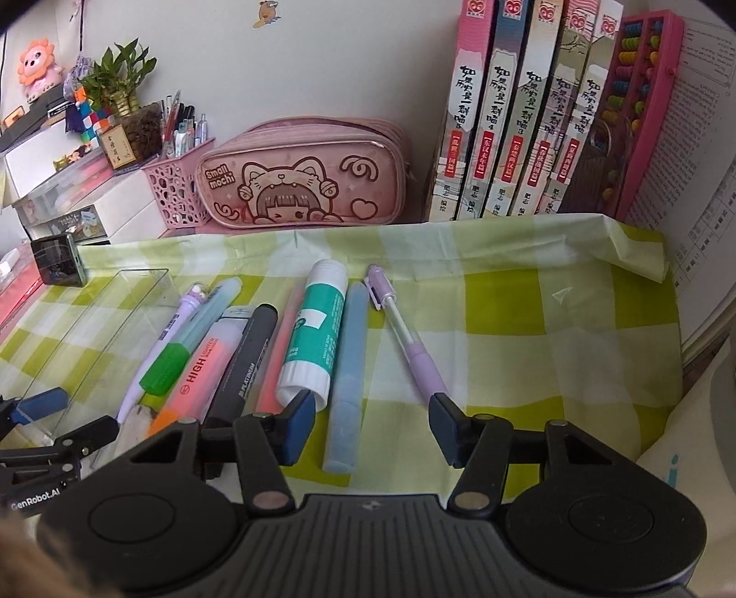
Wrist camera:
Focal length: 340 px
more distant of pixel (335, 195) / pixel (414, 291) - pixel (335, 195)
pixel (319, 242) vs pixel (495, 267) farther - pixel (319, 242)
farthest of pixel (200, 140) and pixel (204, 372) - pixel (200, 140)
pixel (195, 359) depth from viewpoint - 19.5 centimetres
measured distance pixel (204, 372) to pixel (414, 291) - 15.5 centimetres
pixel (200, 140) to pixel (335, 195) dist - 20.9 centimetres
